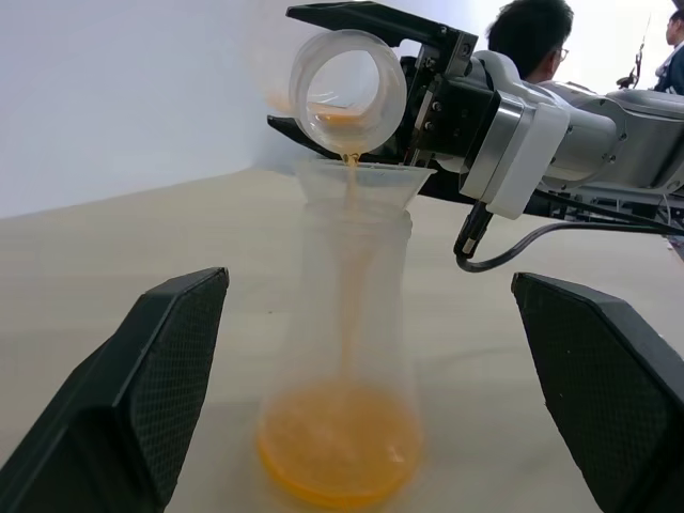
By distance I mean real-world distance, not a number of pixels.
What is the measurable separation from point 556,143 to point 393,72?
7.8 centimetres

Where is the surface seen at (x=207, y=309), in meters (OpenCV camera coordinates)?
(-0.028, 0.011, 0.088)

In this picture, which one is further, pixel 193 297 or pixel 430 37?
pixel 430 37

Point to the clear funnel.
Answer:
(363, 179)

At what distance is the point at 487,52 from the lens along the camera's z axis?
0.686 ft

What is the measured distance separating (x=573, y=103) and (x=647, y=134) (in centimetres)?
4.7

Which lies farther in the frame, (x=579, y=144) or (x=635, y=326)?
(x=579, y=144)

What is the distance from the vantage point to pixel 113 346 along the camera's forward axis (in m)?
0.063

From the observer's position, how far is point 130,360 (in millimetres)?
61

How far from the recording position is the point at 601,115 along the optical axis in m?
0.231

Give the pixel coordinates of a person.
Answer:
(534, 37)

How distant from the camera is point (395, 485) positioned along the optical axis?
22.7 centimetres

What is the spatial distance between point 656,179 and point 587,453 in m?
0.242

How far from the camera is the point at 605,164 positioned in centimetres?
24.0

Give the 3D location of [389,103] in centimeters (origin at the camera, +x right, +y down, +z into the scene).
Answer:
(2.1, -6.9, 18.6)

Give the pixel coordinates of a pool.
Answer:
(339, 444)

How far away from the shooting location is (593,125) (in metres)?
0.223

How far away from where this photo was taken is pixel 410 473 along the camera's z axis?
23.5 centimetres

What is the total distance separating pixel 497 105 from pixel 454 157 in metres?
0.028

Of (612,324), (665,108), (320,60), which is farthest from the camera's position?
(665,108)
